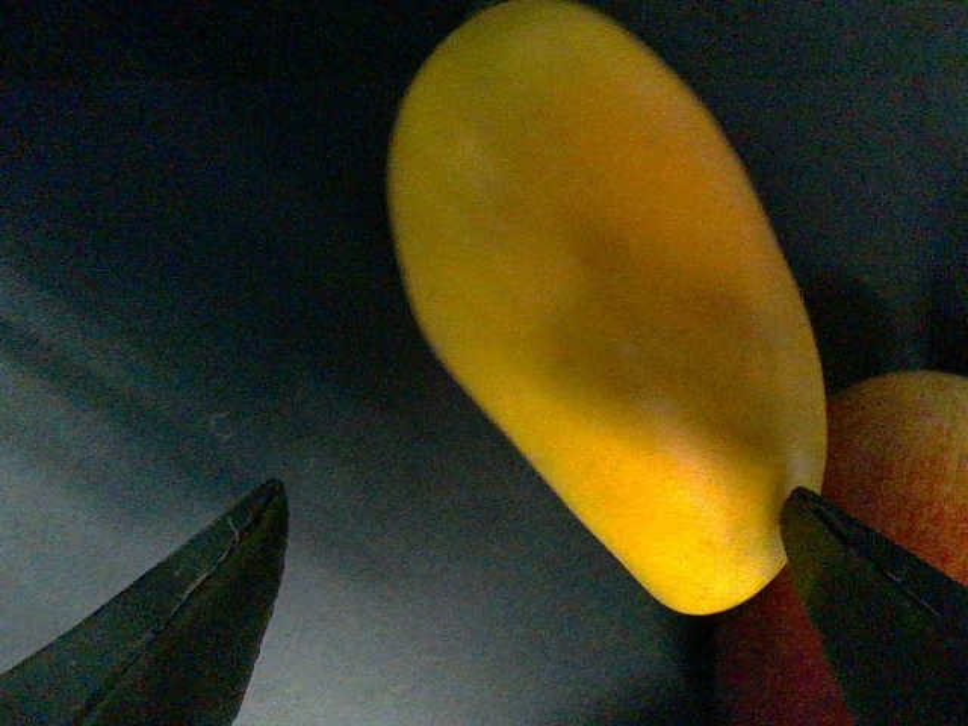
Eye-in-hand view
[INFO] gripper-frame in-plane gripper move to the yellowish fruit at (602, 288): right: 1.0 cm, then up: 3.5 cm
[INFO] forward reach from the fingertips to the yellowish fruit at (602, 288): 0.8 cm
